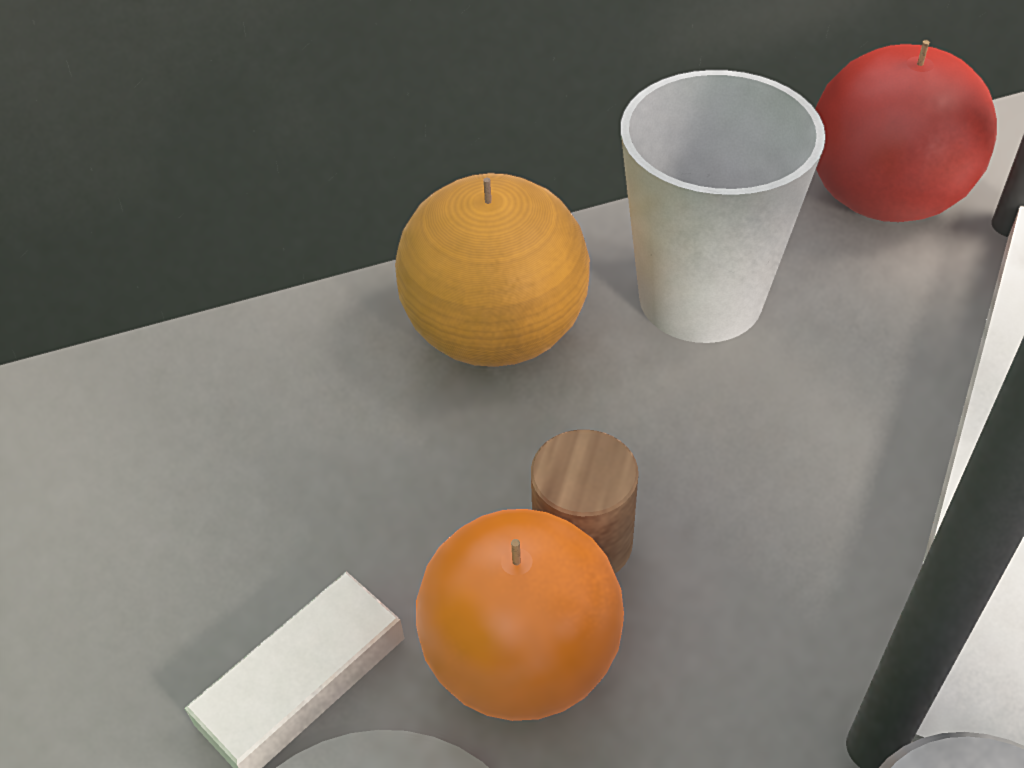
The cylinder at pixel (589, 488) — depth? Answer in m.
Roughly 0.371 metres
Give the depth of the cup at pixel (708, 231) relative to the camera. Answer in m.
Roughly 0.412 metres
Determine the distance from the spot at pixel (364, 667) to the block at pixel (295, 674). Answer in m.
Roughly 0.023 metres
What distance separates the spot at pixel (542, 459) from the camera? Answer in m.
Roughly 0.379 metres
Check: the spot at pixel (364, 667) nearer than 0.2 metres to camera? True or false?
False
i need the depth for the spot at pixel (149, 709)
Answer in m.
Roughly 0.372 metres
